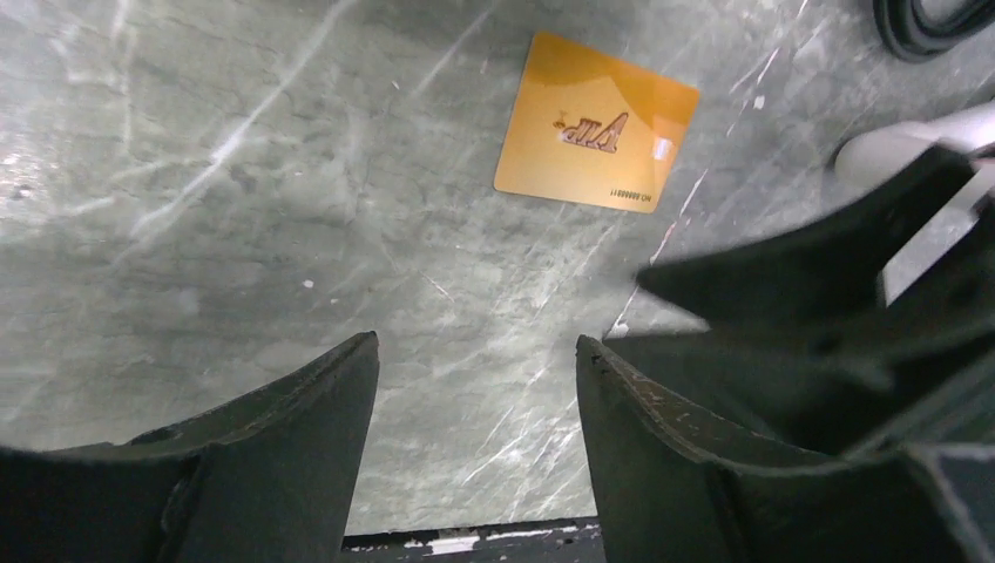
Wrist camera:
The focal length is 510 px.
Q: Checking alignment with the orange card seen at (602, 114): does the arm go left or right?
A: right
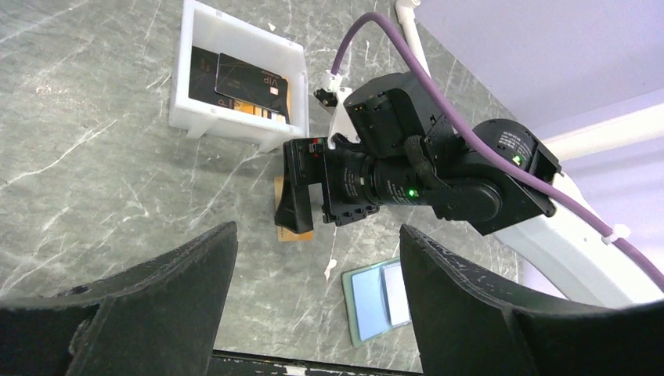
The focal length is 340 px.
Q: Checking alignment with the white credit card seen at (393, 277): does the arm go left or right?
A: right
